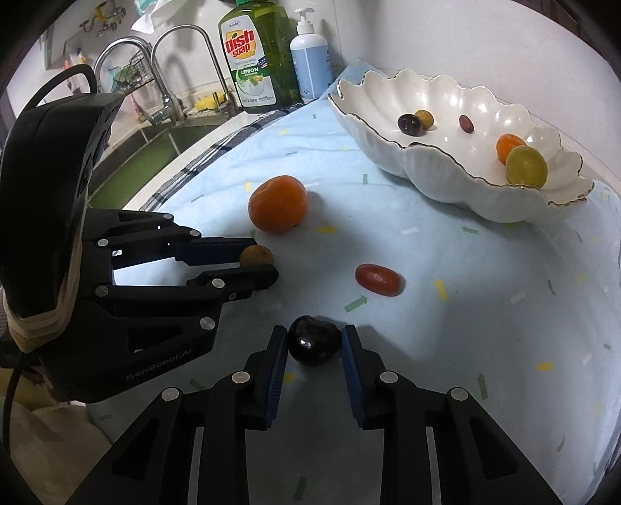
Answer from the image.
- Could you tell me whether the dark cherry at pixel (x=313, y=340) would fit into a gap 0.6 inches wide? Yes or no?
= no
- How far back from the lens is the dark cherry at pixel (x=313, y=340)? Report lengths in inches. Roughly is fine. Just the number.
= 4
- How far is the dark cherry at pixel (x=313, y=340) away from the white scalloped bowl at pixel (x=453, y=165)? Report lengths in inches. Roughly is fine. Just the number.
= 5
